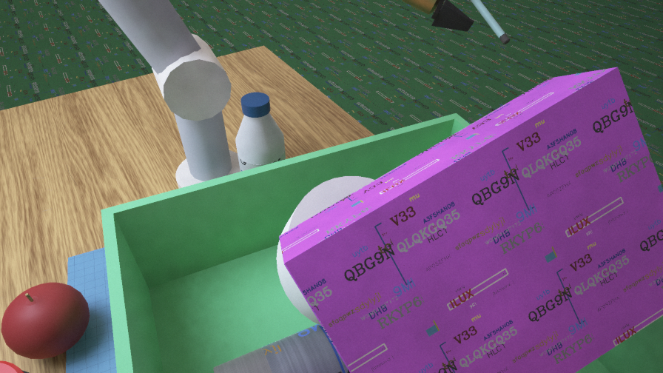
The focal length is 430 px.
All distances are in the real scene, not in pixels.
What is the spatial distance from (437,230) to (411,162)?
58 mm

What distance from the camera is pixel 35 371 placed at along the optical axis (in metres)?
0.401

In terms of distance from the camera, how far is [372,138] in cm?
47.5

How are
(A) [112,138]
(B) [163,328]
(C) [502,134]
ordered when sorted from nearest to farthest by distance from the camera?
(C) [502,134] < (B) [163,328] < (A) [112,138]

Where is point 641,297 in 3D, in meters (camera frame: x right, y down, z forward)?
(0.191, 0.068, 0.261)

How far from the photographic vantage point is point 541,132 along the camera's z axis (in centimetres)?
23.4

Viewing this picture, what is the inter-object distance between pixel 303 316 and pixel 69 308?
218mm

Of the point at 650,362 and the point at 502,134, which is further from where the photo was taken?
the point at 650,362

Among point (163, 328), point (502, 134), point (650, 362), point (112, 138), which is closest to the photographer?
point (502, 134)

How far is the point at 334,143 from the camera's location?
673 mm

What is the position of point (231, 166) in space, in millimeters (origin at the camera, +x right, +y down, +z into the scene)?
(-134, -27, 567)

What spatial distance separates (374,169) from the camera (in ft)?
1.649

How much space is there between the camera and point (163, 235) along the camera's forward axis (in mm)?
426

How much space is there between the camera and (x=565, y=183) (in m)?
0.241

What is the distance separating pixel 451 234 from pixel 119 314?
0.243 metres

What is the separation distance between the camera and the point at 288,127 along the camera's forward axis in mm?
704

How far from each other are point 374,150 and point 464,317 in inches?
10.53

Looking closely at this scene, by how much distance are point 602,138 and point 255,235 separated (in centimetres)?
35.2

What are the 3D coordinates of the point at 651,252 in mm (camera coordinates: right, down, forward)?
(194, 40, 257)

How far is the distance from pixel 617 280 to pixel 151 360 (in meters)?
0.348

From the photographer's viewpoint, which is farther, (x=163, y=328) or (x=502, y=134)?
(x=163, y=328)

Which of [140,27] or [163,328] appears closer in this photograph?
[140,27]

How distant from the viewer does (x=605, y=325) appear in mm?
259
